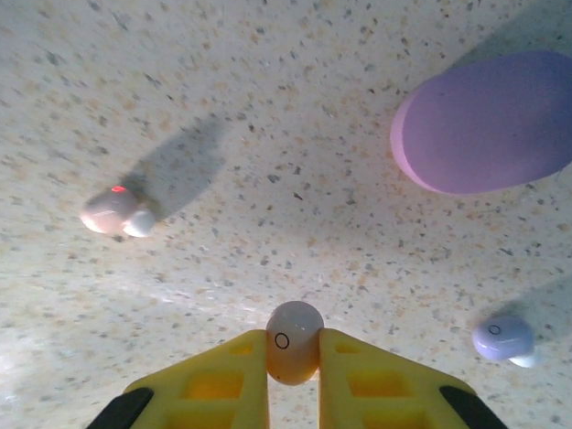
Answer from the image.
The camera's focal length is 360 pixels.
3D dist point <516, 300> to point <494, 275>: 14 millimetres
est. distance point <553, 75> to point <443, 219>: 58 millimetres
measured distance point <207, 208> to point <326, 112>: 60 millimetres
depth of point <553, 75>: 104 millimetres
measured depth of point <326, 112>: 135 millimetres
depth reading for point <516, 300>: 144 millimetres
